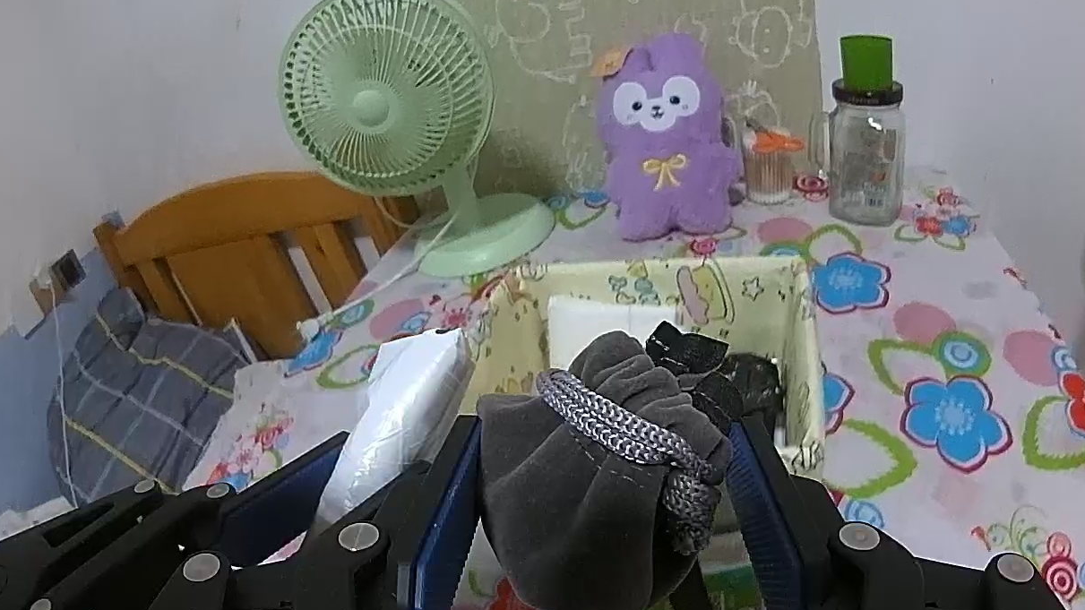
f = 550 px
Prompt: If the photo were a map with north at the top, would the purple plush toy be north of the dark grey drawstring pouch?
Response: Yes

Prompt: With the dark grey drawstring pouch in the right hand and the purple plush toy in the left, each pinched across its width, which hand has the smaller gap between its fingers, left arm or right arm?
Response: Right arm

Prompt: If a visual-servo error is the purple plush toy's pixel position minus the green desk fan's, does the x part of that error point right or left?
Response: Right

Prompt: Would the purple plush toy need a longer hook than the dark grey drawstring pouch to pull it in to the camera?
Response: Yes

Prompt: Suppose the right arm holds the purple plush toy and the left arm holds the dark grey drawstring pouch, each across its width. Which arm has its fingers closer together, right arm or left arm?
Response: Left arm

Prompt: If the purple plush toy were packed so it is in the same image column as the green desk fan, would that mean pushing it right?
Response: No

